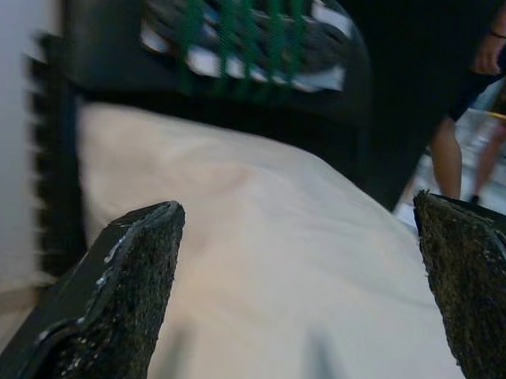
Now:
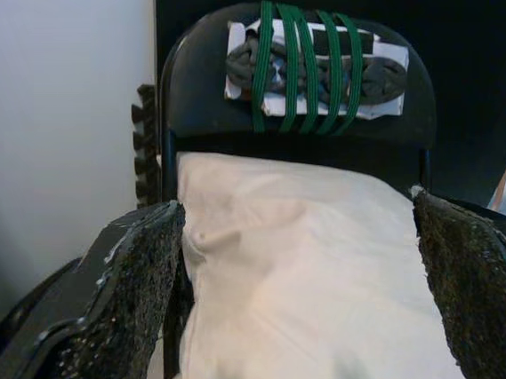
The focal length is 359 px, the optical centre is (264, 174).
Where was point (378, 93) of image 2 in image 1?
[319, 63]
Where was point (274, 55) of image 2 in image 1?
[205, 3]
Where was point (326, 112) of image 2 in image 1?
[263, 78]
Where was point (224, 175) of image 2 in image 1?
[142, 139]
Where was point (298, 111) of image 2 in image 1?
[231, 73]
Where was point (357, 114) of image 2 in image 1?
[297, 84]
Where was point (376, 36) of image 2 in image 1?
[318, 0]
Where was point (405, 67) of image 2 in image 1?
[347, 37]
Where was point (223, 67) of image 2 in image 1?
[143, 9]
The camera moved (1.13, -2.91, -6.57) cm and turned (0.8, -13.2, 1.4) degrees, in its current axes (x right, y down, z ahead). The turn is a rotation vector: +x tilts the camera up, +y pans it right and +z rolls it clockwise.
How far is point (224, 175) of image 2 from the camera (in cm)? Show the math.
Same point in image 1: (142, 139)
Lens distortion: small
Without the rotation = (142, 139) rotated by (-0.8, 13.2, -1.4) degrees = (228, 148)
Shift in y = 148 - 175 = -27 px
Pixels from centre = 148 - 174 = -26 px
Depth = (focal length * move down - pixels from centre * move ahead) / shift = (359 * (-2.91) - (-26) * (-6.57)) / (-27) = (-1044.69 - 170.82) / (-27) = -1215.51 / (-27) = 45.0 cm
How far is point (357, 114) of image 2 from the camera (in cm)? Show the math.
Same point in image 1: (297, 84)
Lens distortion: small
Without the rotation = (297, 84) rotated by (-0.8, 13.2, -1.4) degrees = (381, 83)
Shift in y = 83 - 114 = -31 px
Pixels from centre = 83 - 174 = -91 px
Depth = (focal length * move down - pixels from centre * move ahead) / shift = (359 * (-2.91) - (-91) * (-6.57)) / (-31) = (-1044.69 - 597.87) / (-31) = -1642.56 / (-31) = 53.0 cm
